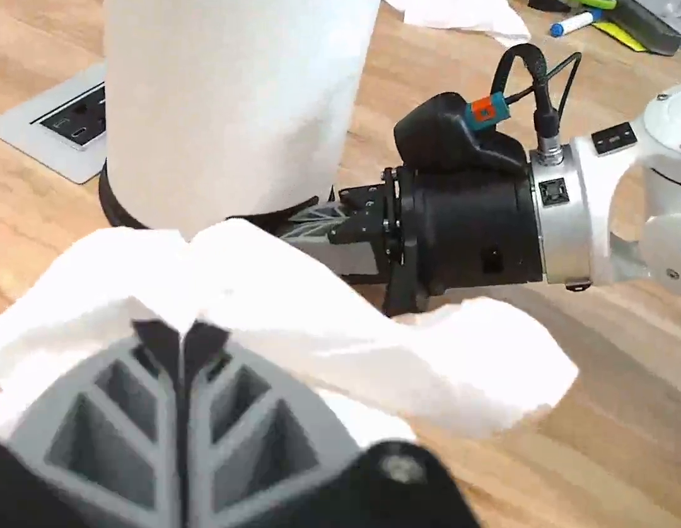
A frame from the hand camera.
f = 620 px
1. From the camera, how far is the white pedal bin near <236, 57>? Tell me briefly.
Somewhere near 0.305 meters.
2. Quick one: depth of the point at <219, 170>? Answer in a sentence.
Its depth is about 0.358 meters.
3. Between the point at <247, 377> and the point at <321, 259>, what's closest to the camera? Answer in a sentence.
It looks like the point at <247, 377> is nearer.
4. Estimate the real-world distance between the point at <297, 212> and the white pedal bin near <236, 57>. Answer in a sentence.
I'd say 0.128 meters.
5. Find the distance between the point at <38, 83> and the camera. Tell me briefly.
0.521 meters, roughly.
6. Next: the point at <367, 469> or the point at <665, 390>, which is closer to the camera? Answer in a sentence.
Pretty sure it's the point at <367, 469>.
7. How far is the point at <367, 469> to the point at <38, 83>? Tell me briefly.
Around 0.557 meters, point to point.
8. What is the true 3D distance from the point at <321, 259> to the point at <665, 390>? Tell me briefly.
~0.246 meters
